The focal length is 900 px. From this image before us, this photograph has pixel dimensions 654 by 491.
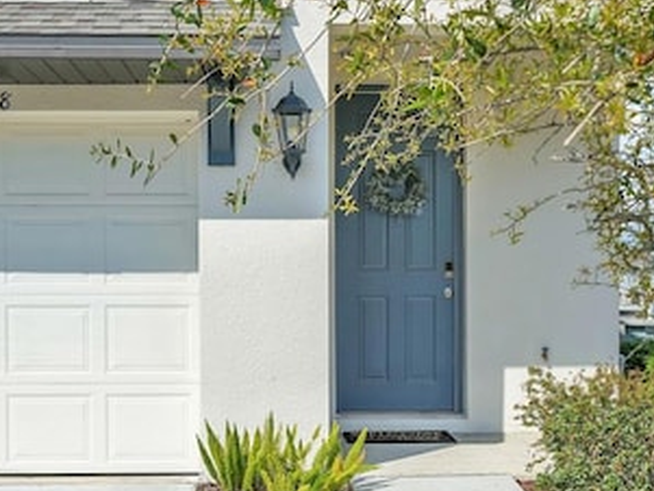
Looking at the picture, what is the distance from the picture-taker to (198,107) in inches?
245

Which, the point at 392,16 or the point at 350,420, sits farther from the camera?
the point at 350,420

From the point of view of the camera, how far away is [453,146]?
230 cm

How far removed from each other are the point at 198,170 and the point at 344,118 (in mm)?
1825

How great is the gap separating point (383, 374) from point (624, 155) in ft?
17.4

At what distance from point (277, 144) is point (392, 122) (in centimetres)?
344

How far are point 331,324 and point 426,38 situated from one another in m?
4.09

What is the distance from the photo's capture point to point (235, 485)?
5641 mm

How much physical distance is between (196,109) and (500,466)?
3.27 m

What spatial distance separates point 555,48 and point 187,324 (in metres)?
4.79

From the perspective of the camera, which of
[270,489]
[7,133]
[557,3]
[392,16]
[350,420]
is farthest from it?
[350,420]

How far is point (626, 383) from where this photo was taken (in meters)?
5.13

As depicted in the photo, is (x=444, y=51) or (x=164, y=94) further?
(x=164, y=94)

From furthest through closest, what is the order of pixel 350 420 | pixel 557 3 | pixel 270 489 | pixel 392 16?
pixel 350 420 → pixel 270 489 → pixel 392 16 → pixel 557 3

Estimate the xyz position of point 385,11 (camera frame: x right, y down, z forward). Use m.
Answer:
(0.15, -0.58, 2.31)

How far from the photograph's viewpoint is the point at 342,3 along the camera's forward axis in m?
2.33

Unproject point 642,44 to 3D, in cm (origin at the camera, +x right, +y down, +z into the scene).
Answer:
(59, -37, 172)

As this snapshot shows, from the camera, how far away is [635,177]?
93.2 inches

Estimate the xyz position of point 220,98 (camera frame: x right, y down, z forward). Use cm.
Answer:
(-68, -93, 592)

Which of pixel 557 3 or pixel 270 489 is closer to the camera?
pixel 557 3

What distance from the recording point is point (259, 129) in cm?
220

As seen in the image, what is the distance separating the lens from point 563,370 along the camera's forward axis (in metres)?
7.45

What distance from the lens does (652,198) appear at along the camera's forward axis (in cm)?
227
